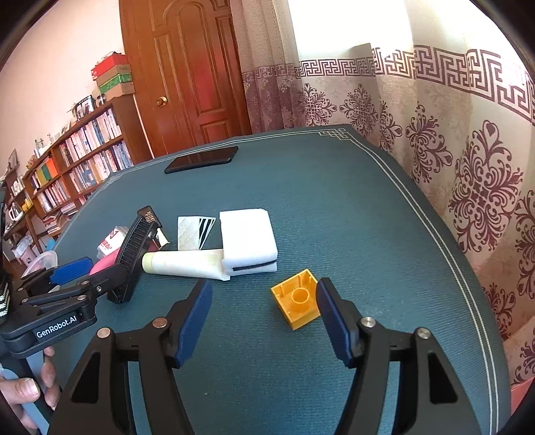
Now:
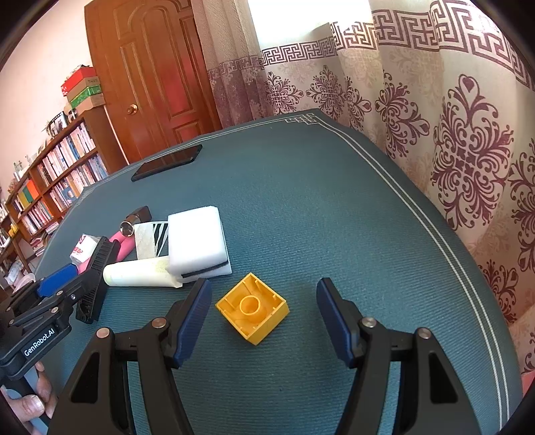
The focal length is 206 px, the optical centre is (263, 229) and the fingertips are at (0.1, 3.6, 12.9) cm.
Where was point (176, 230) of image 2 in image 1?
[228, 227]
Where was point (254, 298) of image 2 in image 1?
[304, 290]
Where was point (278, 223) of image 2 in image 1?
[318, 230]
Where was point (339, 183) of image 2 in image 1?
[370, 200]
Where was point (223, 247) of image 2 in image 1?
[274, 247]
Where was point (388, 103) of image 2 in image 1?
[418, 132]
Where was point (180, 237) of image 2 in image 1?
[233, 234]
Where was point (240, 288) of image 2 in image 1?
[293, 280]
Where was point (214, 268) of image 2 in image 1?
[262, 265]
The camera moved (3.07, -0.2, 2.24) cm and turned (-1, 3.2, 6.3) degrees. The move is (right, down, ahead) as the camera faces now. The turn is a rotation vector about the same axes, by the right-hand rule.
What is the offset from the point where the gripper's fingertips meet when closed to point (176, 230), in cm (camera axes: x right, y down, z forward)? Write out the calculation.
In image 1: (228, 227)
Lens distortion: too large to triangulate
Estimated depth ≈ 16.0 cm
Right of the camera ≈ -7.3 cm
Down from the camera ≈ 0.1 cm
From the fingertips = (right, down, depth) − fingertips = (-7.3, 0.1, 16.0) − (0.1, 3.6, 12.9) = (-7.4, -3.5, 3.1) cm
Between the fingers? no
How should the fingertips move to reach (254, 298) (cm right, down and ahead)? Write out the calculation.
In image 1: (304, 290)
Lens distortion: too large to triangulate
Estimated depth ≈ 11.9 cm
Right of the camera ≈ -0.6 cm
Down from the camera ≈ 4.2 cm
From the fingertips = (right, down, depth) − fingertips = (-0.6, 4.2, 11.9) − (0.1, 3.6, 12.9) = (-0.7, 0.6, -1.0) cm
Between the fingers? yes
